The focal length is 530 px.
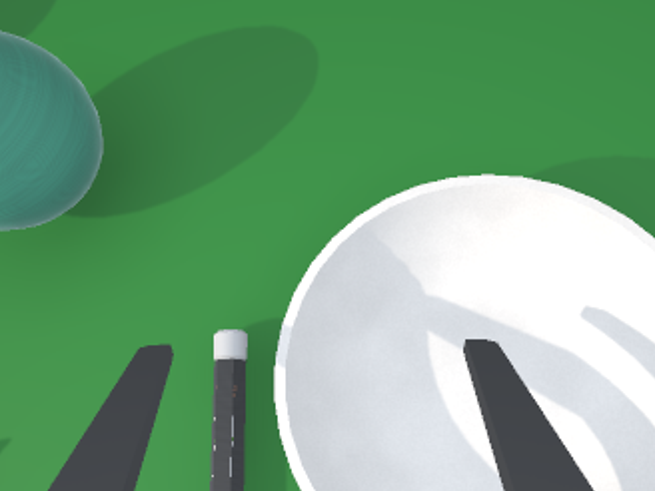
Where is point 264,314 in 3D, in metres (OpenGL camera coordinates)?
(-0.022, -0.024, -0.181)

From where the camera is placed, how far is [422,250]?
0.545ft

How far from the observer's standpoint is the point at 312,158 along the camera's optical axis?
20.0 centimetres

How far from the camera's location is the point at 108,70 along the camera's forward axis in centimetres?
23.2

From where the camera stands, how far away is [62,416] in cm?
18.0

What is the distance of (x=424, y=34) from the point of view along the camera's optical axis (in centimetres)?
21.2

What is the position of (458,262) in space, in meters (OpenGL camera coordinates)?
(0.041, -0.006, -0.168)

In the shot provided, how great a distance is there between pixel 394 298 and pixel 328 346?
2.7 cm

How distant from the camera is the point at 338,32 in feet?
0.720

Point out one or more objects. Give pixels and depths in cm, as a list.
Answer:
- pencil [226,484]: 15.3 cm
- bowl [570,342]: 15.9 cm

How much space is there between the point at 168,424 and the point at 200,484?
0.88 inches

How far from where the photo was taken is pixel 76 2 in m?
0.249

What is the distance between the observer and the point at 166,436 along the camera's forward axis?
0.172 m
